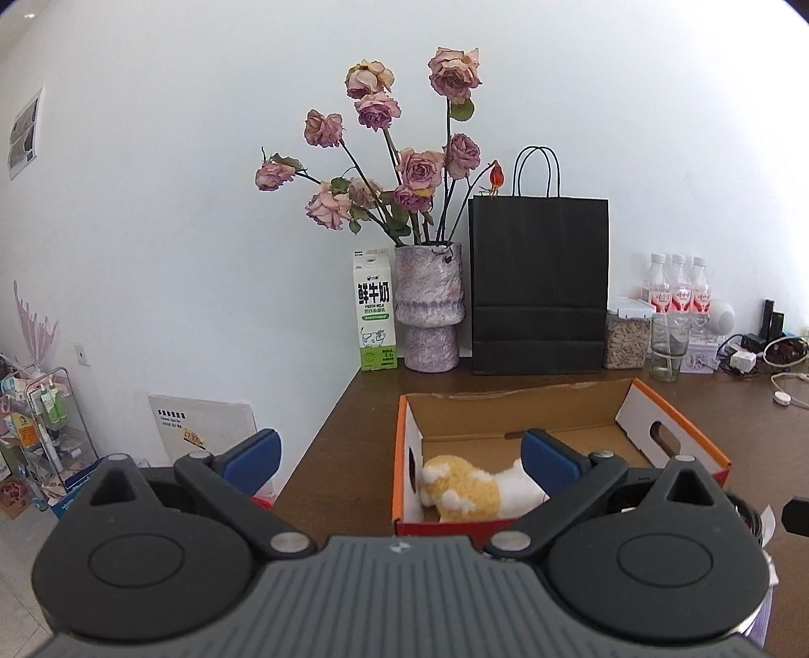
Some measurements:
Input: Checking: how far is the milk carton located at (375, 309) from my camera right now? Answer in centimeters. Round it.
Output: About 73 centimeters
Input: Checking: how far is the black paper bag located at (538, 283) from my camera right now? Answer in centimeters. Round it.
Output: About 65 centimeters
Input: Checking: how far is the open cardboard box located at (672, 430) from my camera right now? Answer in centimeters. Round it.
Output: About 36 centimeters
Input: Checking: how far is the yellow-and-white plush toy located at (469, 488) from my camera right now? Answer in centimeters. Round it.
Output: About 31 centimeters
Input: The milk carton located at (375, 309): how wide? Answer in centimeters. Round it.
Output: About 7 centimeters
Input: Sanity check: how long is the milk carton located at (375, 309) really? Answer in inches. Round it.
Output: About 9 inches
